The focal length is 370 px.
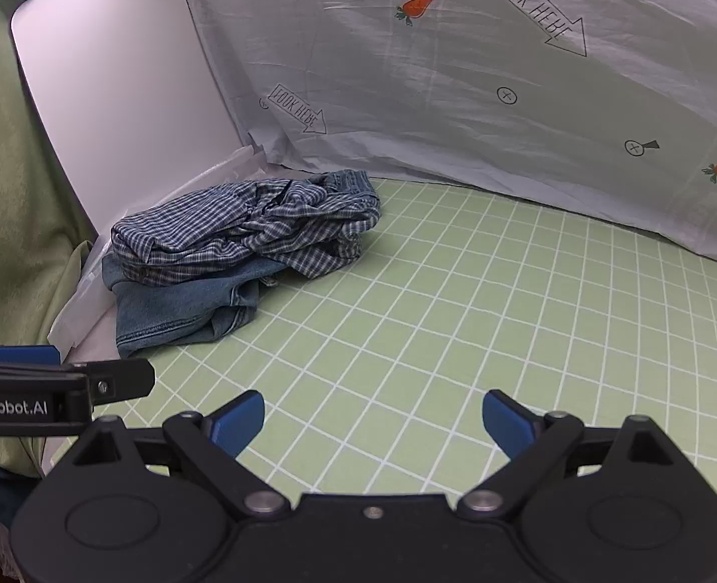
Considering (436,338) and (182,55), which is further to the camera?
(182,55)

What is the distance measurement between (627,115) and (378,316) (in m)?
0.409

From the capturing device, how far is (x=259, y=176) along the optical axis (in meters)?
0.731

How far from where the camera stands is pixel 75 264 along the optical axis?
1.646 feet

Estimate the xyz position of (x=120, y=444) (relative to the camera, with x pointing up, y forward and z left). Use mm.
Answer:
(-34, 66, 54)

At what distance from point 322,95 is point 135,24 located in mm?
443

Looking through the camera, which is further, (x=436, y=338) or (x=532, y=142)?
(x=532, y=142)

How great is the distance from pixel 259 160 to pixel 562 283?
0.625 meters

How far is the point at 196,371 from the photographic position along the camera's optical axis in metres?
0.382

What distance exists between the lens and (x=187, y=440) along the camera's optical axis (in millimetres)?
73

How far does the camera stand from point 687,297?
13.09 inches

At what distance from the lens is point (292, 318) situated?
1.378 ft

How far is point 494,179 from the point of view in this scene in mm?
546

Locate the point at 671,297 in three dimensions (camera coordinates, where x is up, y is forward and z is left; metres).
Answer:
(-0.005, 0.339, -0.384)

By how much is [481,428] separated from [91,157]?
725mm

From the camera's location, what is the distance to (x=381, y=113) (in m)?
0.596

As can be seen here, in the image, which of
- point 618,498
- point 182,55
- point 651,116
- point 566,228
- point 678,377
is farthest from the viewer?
point 182,55

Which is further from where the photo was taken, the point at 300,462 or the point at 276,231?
the point at 276,231

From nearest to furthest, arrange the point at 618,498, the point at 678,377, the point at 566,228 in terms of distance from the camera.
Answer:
the point at 618,498
the point at 678,377
the point at 566,228

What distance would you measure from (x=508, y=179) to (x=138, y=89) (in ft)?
2.310

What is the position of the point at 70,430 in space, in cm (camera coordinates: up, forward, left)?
(-4.9, 9.8, 10.5)

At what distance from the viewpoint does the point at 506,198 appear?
54.2cm

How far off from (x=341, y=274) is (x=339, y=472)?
9.87 inches
